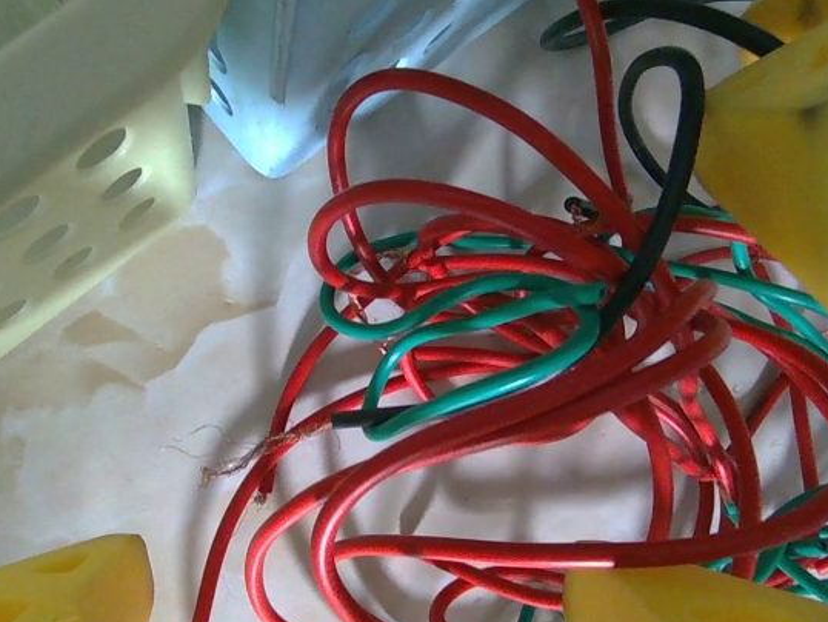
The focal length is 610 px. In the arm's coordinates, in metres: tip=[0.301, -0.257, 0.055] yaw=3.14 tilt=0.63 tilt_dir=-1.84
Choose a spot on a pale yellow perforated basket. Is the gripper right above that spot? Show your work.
Pale yellow perforated basket: at (25, 174)
Going straight down, the gripper lands at: (338, 547)
Error right in the picture ~ -0.039 m
Error up in the picture ~ 0.043 m
Picture right, in the arm's axes = (cos(yaw), sin(yaw)) = (cos(3.14), sin(3.14)) = (-1.000, 0.002)
Picture up, in the arm's axes = (-sin(yaw), cos(yaw)) = (-0.002, -1.000)
Move = error right * picture right + error up * picture up = -0.039 * (-1.000, 0.002) + 0.043 * (-0.002, -1.000) = (0.039, -0.043) m
Target = tip + move = (0.301, -0.257) + (0.039, -0.043) = (0.340, -0.300) m
Distance to move = sqrt(0.039**2 + (-0.043)**2) = 0.058 m
Lined up (within 0.02 m)? 0.058 >= 0.02, so no
